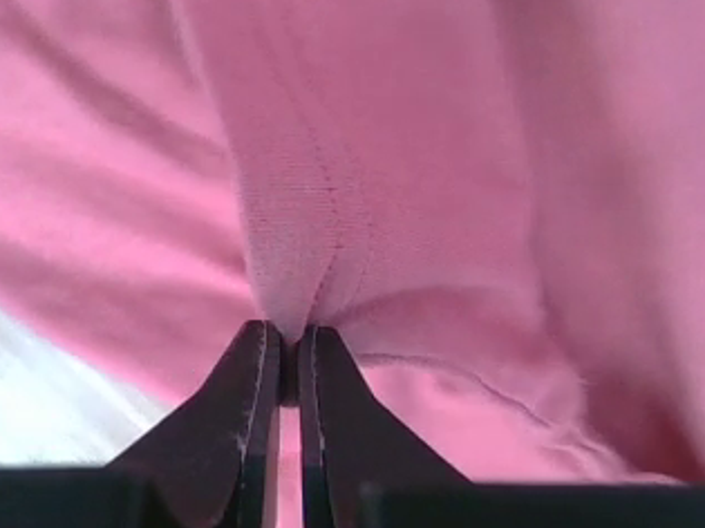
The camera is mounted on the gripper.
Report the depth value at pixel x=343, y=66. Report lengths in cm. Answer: 18.3 centimeters.
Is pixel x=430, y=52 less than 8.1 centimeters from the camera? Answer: No.
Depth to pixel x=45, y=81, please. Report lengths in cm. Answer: 19.5 centimeters.
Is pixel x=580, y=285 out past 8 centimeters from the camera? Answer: Yes.
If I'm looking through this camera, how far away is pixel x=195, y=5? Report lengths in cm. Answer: 18.1 centimeters.
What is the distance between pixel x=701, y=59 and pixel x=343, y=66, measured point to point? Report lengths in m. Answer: 0.073 meters.
